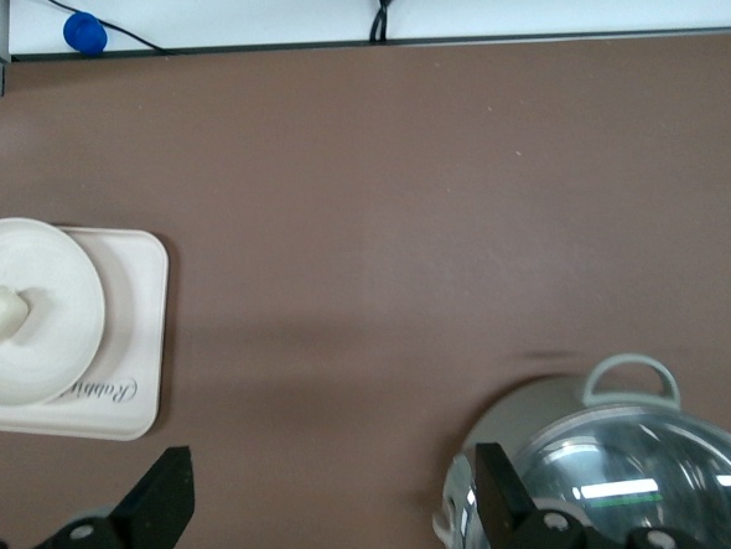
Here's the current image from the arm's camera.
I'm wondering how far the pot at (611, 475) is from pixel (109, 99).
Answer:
63.9 cm
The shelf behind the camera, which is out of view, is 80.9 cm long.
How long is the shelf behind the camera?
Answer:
The shelf behind the camera is 80.9 cm long.
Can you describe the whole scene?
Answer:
A brown tabletop is seen from above, with a round white plate on a white tray at the left and a pot with a clear lid at the lower right. Dark gripper fingers reach in from the bottom edge. Along the top, past the table's edge, there is a pale surface with a blue ball and some black cable.
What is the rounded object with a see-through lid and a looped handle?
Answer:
It looks like a cooking pot with a clear lid.
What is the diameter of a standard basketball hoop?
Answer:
18 inches, or about 46 cm
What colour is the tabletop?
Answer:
The tabletop is brown.
